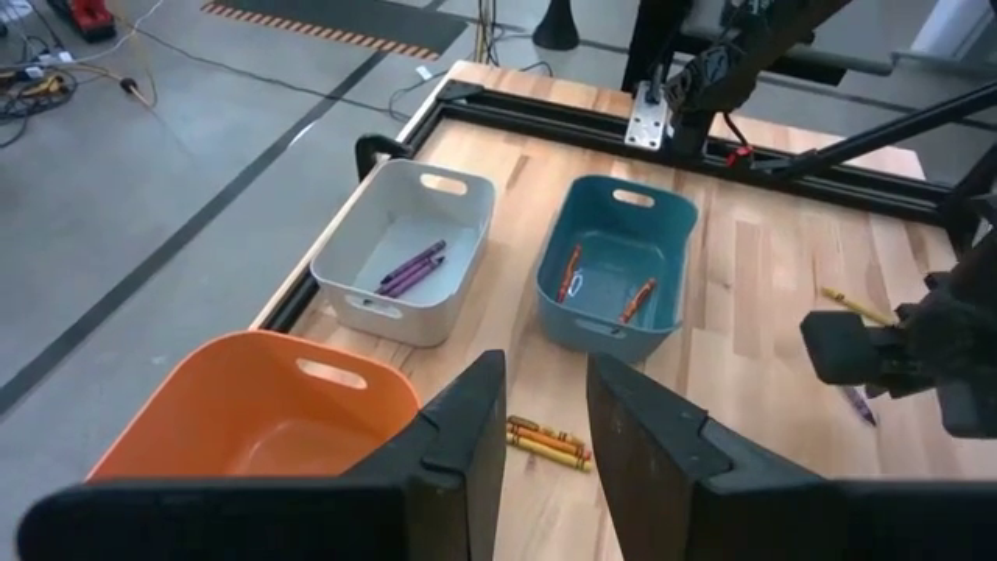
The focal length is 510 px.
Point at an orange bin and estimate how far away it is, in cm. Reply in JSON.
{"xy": [274, 405], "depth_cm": 43.4}
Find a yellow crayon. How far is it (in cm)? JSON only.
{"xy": [580, 465], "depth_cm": 44.1}
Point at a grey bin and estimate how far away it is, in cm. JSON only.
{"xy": [399, 215], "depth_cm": 62.4}
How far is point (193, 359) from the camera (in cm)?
36.4
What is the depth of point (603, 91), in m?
0.848
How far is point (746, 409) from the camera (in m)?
0.489
